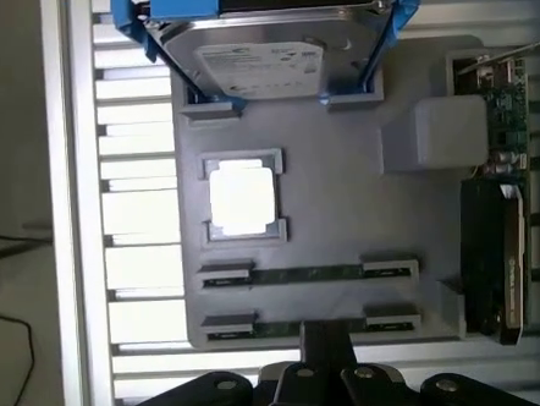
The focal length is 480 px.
the ram at pixel (x=308, y=273) → the grey holder at pixel (x=337, y=207) length - 50 mm.
the grey holder at pixel (x=337, y=207) depth from viewpoint - 331 mm.
the ram at pixel (x=308, y=273) depth - 334 mm.
the spot at pixel (x=138, y=72) compared to the spot at pixel (x=4, y=146), nearer - The spot at pixel (x=138, y=72).
viewer distance to the spot at pixel (x=194, y=215) - 338 mm.
the spot at pixel (x=15, y=264) depth estimate - 1261 mm.
